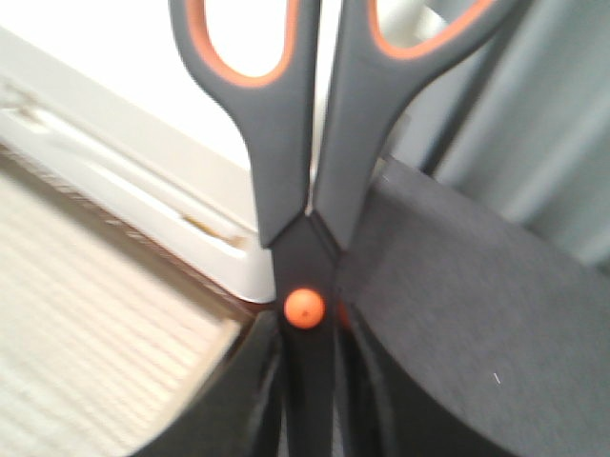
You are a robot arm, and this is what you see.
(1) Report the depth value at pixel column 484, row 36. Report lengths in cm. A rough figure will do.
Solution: The depth is 11 cm.
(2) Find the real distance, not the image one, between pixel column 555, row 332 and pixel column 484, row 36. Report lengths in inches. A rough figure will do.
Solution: Looks like 23 in.
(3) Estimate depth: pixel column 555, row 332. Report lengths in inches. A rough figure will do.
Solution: It's about 23 in away.
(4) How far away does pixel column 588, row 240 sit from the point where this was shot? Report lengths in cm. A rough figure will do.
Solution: 64 cm from the camera.
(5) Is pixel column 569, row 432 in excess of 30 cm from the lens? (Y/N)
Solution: Y
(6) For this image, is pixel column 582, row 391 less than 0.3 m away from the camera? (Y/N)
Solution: N
